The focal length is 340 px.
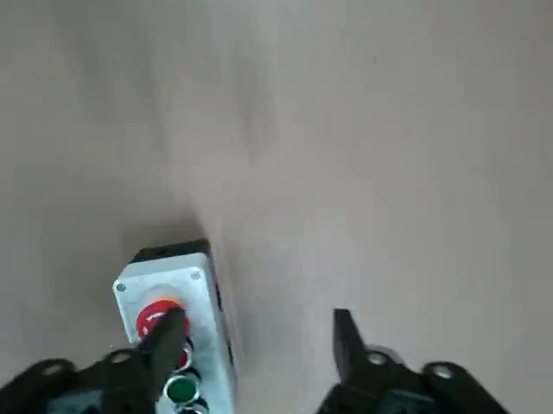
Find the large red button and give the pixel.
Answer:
(160,317)

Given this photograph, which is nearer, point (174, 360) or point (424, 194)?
point (174, 360)

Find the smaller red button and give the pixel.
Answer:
(185, 357)

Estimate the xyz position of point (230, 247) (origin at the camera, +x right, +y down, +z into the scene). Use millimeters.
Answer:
(-47, 35, 330)

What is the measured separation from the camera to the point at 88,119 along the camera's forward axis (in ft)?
0.943

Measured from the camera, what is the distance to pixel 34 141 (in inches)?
11.33

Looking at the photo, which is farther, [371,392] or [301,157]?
[301,157]

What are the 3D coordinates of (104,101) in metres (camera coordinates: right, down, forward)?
(-0.149, -0.095, 0.285)

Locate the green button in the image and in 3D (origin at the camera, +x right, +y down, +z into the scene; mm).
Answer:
(181,390), at (-79, 147, 274)

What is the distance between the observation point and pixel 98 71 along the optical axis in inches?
10.95

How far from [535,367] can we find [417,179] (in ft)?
0.958

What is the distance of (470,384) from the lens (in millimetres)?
90

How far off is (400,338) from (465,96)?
26.2cm

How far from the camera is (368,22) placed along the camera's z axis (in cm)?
28.7

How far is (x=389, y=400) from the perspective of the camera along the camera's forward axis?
8.6cm

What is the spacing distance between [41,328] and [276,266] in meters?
0.245

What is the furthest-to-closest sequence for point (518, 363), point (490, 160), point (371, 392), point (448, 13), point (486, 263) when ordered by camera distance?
point (518, 363) > point (486, 263) > point (490, 160) > point (448, 13) > point (371, 392)

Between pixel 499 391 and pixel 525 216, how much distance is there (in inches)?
8.86

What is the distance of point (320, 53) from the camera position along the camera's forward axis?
0.290 meters

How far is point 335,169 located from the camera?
319 millimetres
